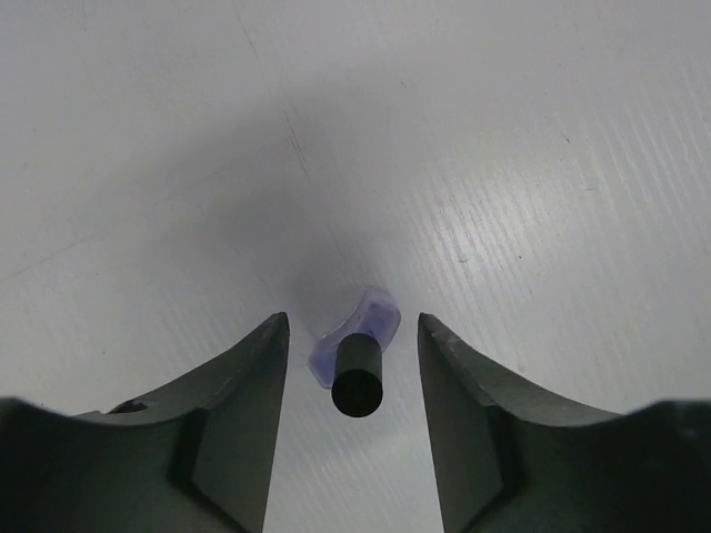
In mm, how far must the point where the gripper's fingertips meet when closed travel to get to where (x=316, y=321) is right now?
46

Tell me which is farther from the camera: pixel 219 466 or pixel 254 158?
pixel 254 158

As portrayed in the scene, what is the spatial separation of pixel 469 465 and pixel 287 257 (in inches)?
4.95

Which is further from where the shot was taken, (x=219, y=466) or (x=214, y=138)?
(x=214, y=138)

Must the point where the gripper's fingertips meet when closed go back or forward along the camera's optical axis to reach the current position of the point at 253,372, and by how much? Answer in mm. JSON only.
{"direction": "back", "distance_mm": 48}

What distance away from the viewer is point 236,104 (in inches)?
7.13

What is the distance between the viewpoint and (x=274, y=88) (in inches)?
7.08

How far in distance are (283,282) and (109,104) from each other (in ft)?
0.344

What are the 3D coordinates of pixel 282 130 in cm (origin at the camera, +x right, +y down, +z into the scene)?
(-3.1, -6.0, 18.2)

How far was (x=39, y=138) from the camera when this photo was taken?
0.184 metres

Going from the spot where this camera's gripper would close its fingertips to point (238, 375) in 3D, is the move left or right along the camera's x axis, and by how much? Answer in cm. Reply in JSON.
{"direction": "left", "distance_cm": 2.4}

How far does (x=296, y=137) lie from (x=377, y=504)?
0.170 meters

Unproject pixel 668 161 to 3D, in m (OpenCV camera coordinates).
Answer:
(0.130, -0.047, 0.180)

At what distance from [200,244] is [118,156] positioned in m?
0.051

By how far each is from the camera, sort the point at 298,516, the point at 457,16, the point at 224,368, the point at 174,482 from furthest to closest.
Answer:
the point at 298,516 > the point at 457,16 > the point at 224,368 > the point at 174,482

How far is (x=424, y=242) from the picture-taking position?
0.187 meters

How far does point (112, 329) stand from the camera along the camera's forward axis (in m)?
0.194

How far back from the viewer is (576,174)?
18.2 cm

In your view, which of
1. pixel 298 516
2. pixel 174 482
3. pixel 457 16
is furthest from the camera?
pixel 298 516

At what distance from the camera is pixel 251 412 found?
100mm

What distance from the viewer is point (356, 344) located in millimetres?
142

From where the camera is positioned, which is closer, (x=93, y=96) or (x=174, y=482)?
(x=174, y=482)

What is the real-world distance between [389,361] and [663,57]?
0.555 feet

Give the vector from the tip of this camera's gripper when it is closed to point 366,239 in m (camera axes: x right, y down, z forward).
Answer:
(0.005, -0.032, 0.037)

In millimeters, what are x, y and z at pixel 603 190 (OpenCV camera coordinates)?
(104, -35, 182)

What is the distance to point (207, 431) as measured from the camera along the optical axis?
0.072 m

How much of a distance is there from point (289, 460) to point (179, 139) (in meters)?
0.150
